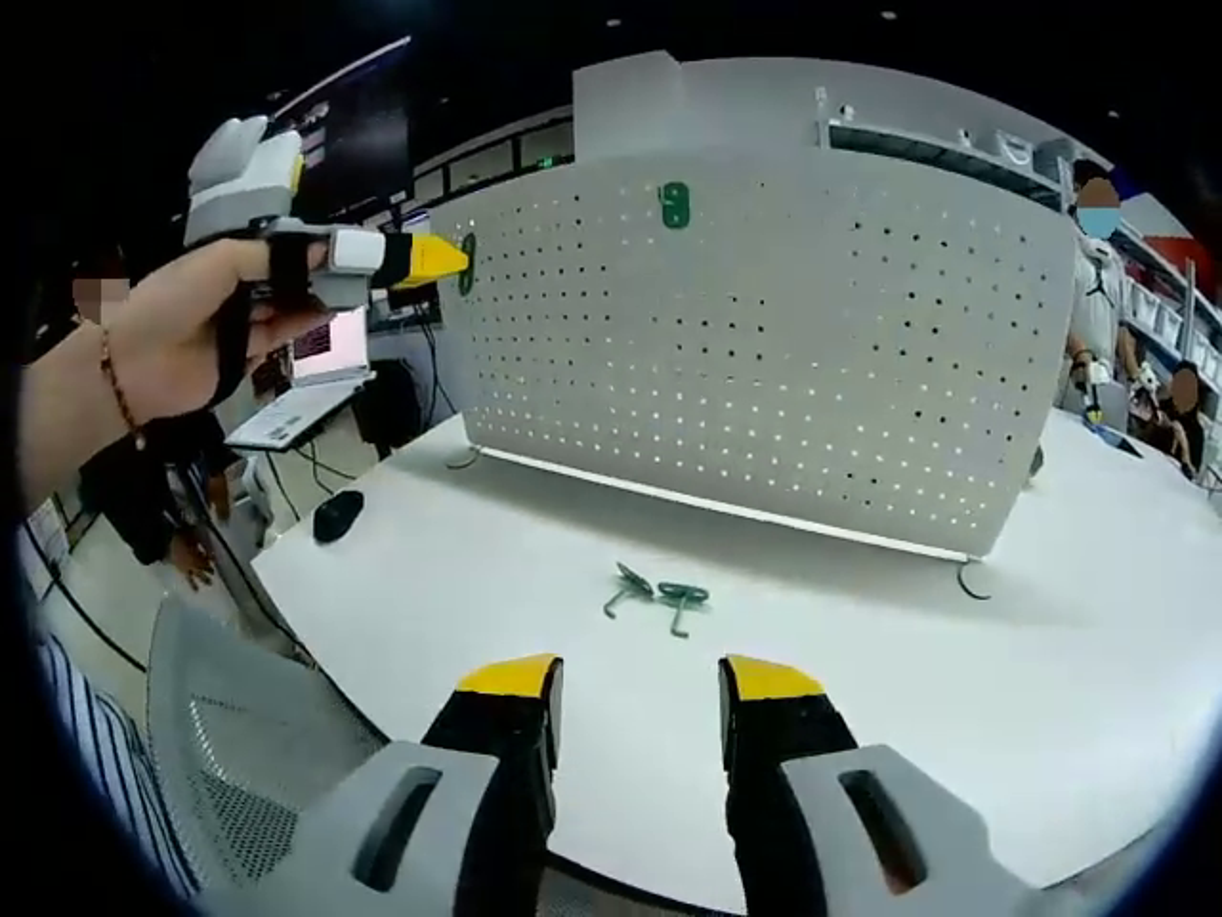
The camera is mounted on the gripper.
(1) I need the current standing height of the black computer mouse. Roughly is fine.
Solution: 3 cm
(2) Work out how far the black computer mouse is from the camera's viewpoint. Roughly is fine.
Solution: 42 cm
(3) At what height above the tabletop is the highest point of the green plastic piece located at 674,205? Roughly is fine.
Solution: 33 cm
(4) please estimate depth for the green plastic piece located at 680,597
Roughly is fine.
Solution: 33 cm
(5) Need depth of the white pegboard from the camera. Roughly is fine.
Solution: 30 cm
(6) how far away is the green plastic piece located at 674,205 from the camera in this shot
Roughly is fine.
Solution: 30 cm
